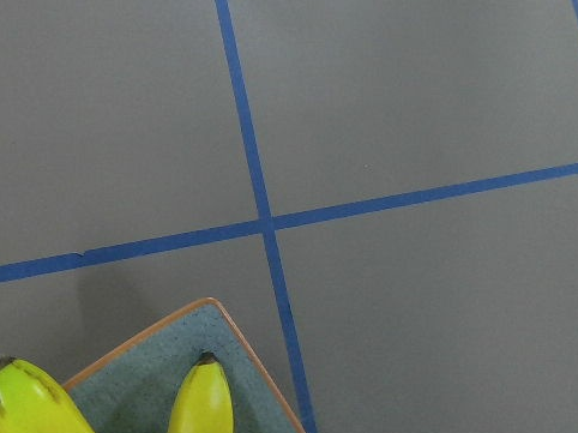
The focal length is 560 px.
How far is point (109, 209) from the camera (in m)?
0.377
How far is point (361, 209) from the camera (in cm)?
44.4
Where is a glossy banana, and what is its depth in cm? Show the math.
Position in the image: (200, 430)
Edge pixels: (173, 406), (232, 406)
Apparent size = 232 - 173 = 59 px
Physical size ~ 3.2 cm
Depth = focal length * physical size / apparent size = 560 * 3.2 / 59 = 30.4 cm
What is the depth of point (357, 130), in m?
0.458
